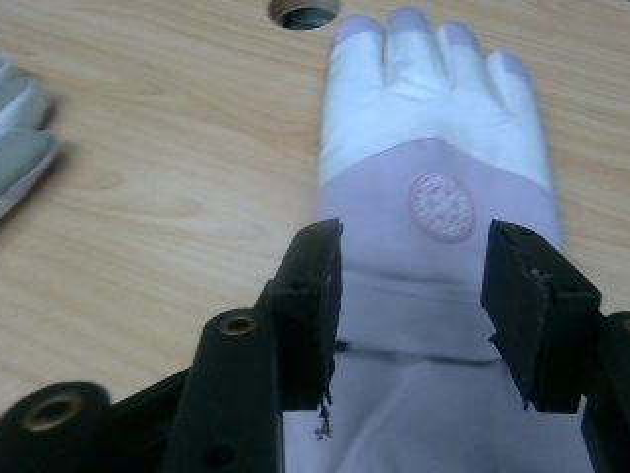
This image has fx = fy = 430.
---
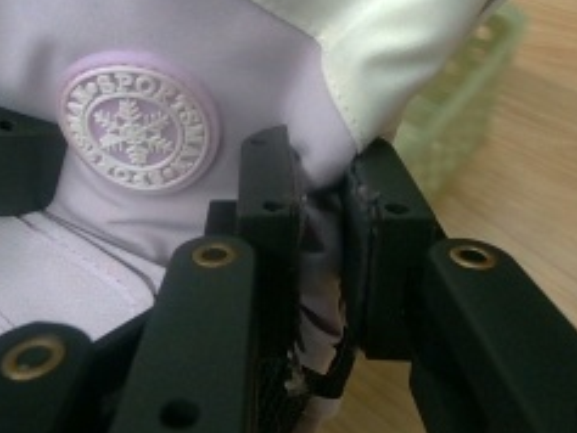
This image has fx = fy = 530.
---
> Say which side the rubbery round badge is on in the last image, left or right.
left
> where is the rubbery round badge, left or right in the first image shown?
right
